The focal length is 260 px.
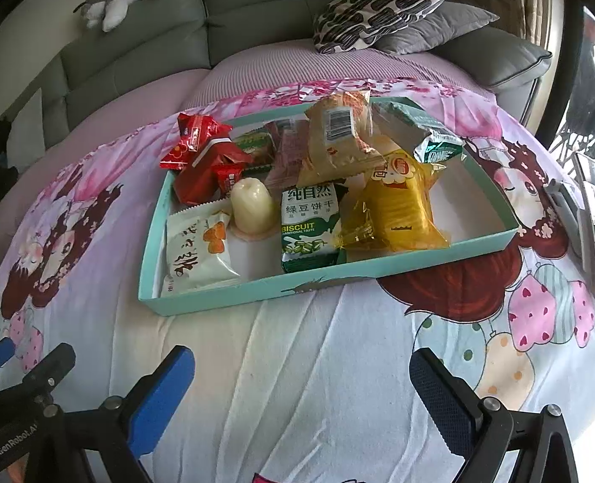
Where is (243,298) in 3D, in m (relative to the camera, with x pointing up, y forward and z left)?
(-0.037, 0.166, 0.036)

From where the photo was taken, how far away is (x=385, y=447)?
0.10 metres

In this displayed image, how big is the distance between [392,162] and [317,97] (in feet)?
0.86

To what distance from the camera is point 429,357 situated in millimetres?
86

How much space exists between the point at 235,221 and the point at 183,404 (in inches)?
5.68

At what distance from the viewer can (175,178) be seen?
9.83 inches

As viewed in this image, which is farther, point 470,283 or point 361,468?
point 470,283

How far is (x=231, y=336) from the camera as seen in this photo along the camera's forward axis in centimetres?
16.0

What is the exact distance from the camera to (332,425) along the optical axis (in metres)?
0.12

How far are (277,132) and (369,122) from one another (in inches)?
3.72

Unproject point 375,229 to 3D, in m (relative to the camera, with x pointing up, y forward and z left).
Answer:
(0.008, 0.151, -0.047)

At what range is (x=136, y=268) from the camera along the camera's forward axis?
21.0 centimetres

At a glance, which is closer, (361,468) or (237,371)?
(361,468)

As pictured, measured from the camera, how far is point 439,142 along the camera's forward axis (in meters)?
0.15

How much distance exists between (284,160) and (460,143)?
0.14 meters

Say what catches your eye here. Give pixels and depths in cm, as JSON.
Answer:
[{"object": "cream jelly cup", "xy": [251, 206], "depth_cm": 18.9}, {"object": "yellow packet", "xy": [395, 208], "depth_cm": 14.5}, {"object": "white packet", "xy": [195, 251], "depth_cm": 18.2}, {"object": "tan bread bag", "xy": [339, 137], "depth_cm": 16.5}, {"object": "green biscuit pack", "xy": [307, 227], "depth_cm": 17.3}, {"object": "teal tray", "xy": [253, 288], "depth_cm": 15.8}]

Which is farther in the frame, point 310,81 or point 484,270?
point 310,81

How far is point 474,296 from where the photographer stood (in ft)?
0.49
